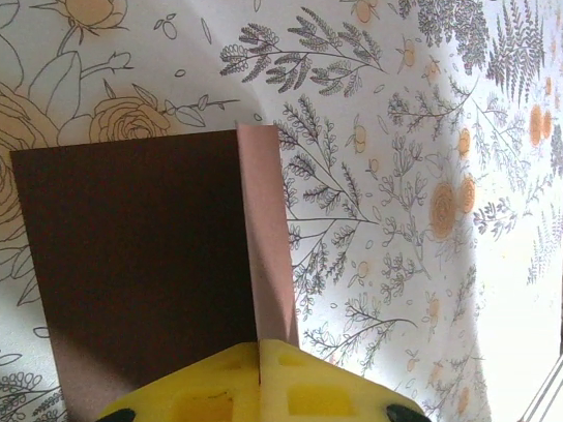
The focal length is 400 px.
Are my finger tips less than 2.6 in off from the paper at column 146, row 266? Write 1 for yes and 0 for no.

1

